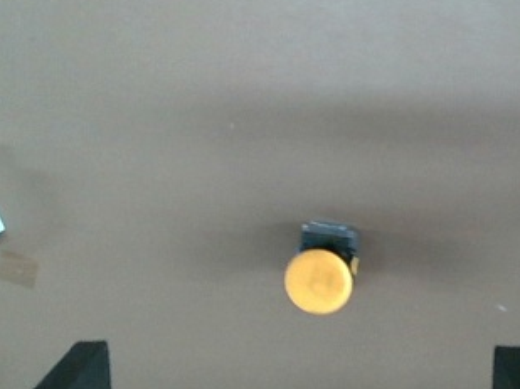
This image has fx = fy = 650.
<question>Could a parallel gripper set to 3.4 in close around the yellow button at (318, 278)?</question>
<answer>yes</answer>
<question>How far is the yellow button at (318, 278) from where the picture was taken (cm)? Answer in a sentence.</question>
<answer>The yellow button at (318, 278) lies at roughly 38.5 cm from the camera.</answer>
